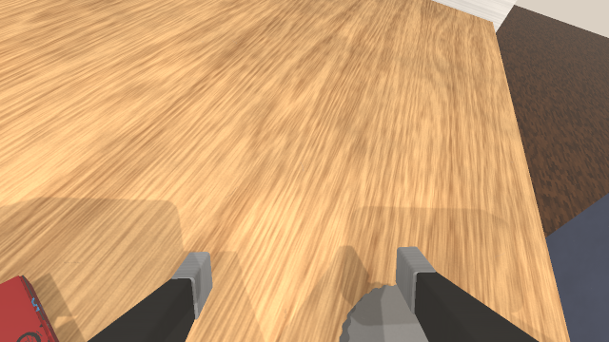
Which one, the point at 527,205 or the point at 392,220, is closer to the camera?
the point at 392,220

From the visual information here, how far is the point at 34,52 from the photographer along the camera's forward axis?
0.207 m

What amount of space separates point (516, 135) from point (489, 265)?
147 mm

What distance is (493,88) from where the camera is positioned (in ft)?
1.054

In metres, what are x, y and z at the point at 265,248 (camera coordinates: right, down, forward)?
(-0.018, 0.035, 0.150)

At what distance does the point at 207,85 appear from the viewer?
0.733 feet

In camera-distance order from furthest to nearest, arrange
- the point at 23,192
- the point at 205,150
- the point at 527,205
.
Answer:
the point at 527,205 → the point at 205,150 → the point at 23,192

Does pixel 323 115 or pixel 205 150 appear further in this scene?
pixel 323 115

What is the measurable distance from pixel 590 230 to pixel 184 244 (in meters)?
0.748

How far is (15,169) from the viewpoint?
15.0 cm

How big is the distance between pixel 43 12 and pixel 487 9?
51.5 centimetres

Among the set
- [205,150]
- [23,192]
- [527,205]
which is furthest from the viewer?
[527,205]

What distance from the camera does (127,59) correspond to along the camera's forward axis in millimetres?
224

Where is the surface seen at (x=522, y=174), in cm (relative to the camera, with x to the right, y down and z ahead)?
(15.5, 0.2, 23.5)

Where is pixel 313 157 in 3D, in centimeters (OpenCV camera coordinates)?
(0.5, -0.8, 19.9)

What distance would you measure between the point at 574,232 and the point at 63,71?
0.826m

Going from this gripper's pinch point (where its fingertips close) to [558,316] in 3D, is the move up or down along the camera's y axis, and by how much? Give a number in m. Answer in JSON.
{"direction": "down", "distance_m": 0.034}

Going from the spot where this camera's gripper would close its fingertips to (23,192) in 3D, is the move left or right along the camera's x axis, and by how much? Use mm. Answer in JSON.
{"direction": "left", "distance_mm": 122}

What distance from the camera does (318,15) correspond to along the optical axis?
349 millimetres

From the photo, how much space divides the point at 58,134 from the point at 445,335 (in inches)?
7.56

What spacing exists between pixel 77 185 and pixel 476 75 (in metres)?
0.348

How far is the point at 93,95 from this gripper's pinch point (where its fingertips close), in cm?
16.2

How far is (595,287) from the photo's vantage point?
0.554 meters

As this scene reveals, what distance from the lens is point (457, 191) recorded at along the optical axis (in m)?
0.206

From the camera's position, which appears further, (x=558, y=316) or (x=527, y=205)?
(x=527, y=205)

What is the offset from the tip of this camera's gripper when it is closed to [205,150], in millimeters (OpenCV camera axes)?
(-55, -48, 57)

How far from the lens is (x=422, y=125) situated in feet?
0.815
